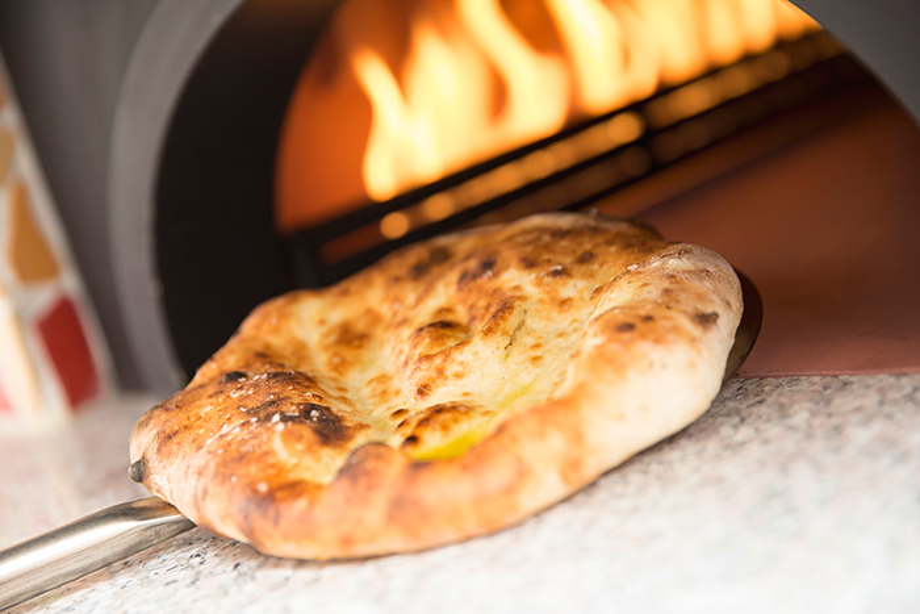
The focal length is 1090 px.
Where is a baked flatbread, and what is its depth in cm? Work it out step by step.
Position in the image: (446, 387)
Edges: (136, 476), (740, 292)
Size in pixels = √((740 − 136)² + (476 − 292)²) = 631 px
Physical size ≈ 23.0 cm
Depth = focal length × physical size ÷ size in pixels = 1090 × 23.0 ÷ 631 = 39.7 cm
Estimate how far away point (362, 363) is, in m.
0.48
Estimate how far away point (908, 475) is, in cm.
32.8
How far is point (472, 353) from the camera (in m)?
0.42
